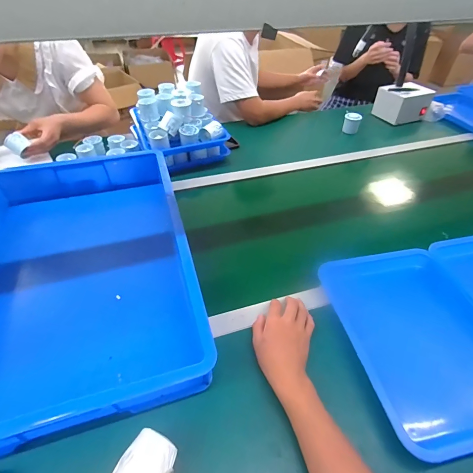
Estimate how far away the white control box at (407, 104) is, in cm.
114.3
